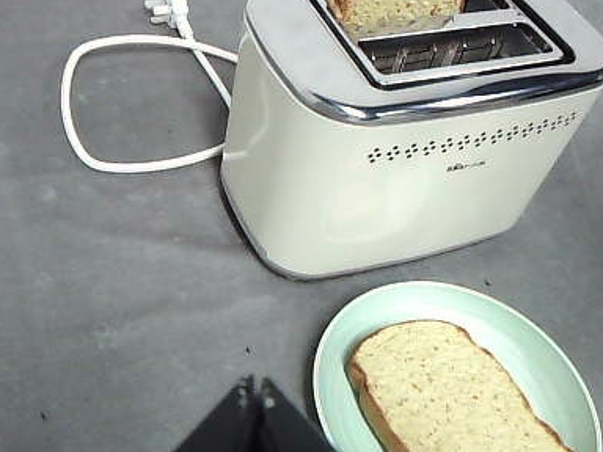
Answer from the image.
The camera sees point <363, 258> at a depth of 0.543 m.
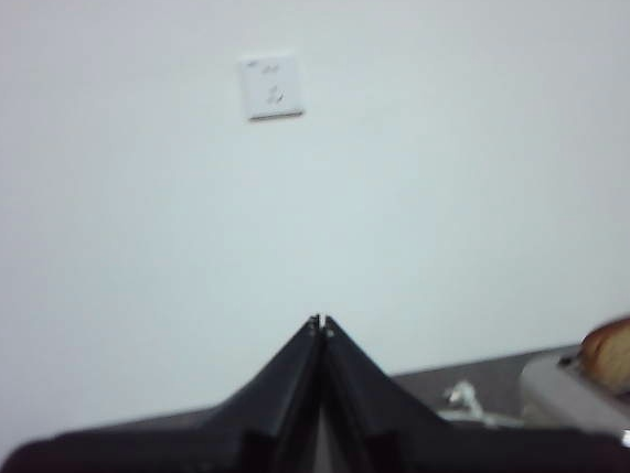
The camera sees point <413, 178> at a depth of 0.830 m.
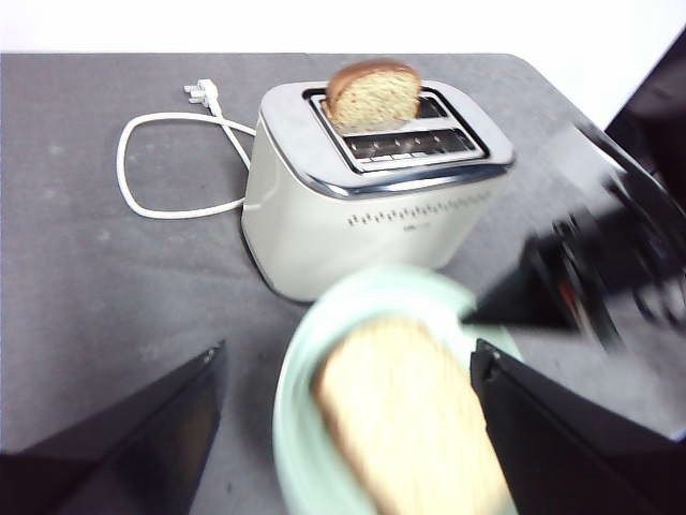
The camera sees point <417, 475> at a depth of 0.285 m.
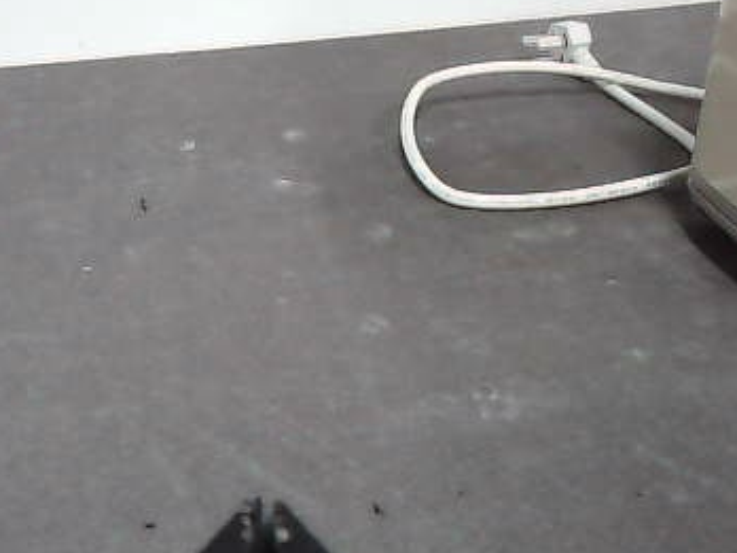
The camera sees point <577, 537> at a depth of 0.296 m.
